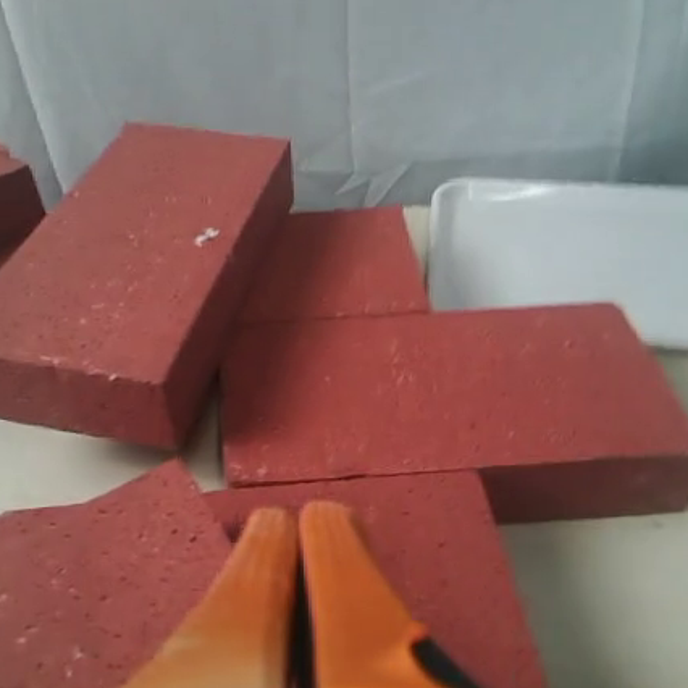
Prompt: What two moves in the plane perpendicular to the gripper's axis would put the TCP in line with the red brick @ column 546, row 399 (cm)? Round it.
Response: right: 13; down: 9

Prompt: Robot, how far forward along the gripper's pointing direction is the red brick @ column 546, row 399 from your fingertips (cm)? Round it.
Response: 28

